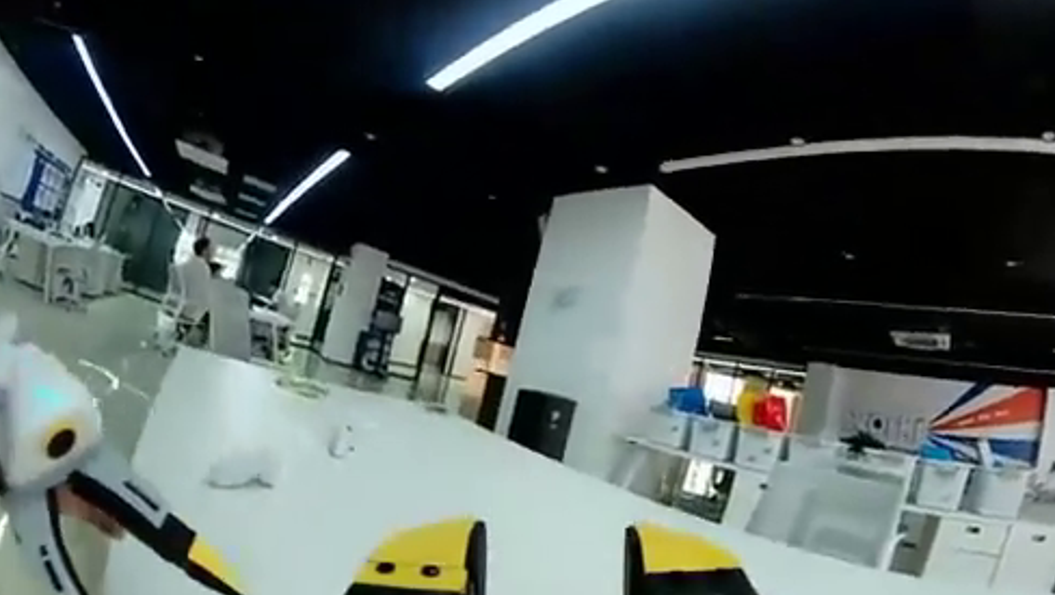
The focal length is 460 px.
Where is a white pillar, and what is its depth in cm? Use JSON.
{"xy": [617, 293], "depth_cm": 314.0}
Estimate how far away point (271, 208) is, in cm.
597.2
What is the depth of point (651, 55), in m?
2.261
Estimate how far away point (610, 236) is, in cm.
334.4
